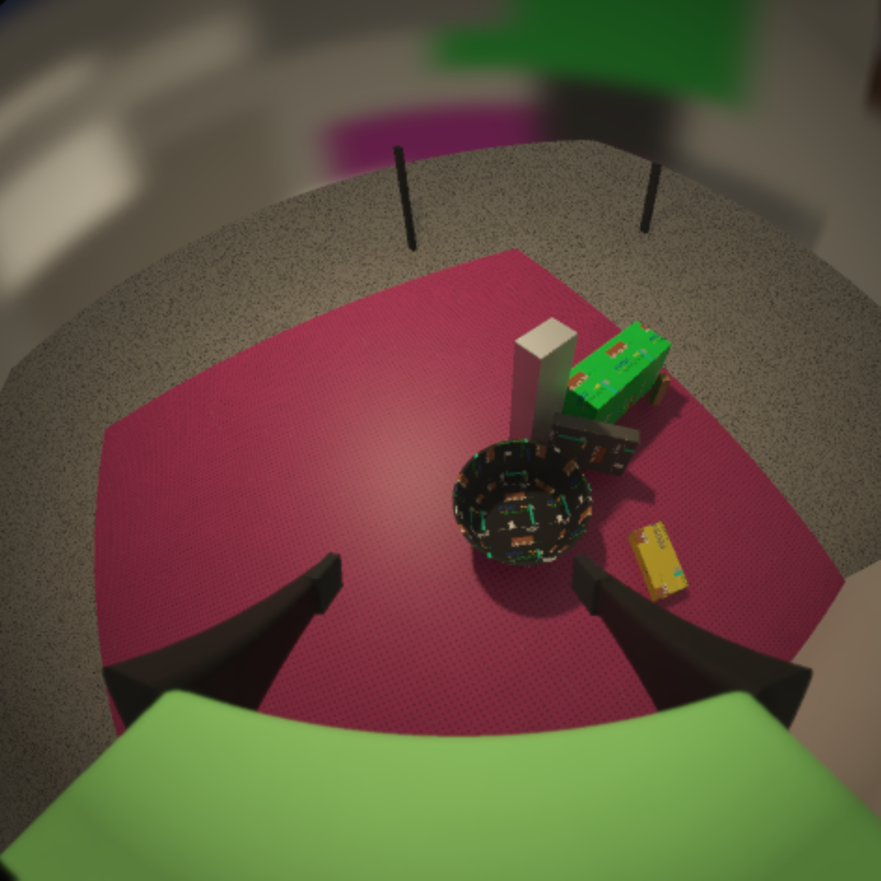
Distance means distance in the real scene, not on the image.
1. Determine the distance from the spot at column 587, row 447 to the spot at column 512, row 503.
131 mm.
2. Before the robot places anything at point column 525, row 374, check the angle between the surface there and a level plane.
90 deg.
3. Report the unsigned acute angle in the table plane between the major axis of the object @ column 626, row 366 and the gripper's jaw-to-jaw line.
39 deg.
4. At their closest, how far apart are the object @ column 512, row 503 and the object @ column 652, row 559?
82 mm.
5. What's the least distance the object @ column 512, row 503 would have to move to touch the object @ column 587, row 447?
21 mm.
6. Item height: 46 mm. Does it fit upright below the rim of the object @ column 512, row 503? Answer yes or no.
Yes.
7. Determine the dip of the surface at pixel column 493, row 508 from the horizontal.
0 deg.
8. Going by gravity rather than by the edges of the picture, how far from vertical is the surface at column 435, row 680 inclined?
90 deg.
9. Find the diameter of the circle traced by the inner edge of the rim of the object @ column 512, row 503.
164 mm.
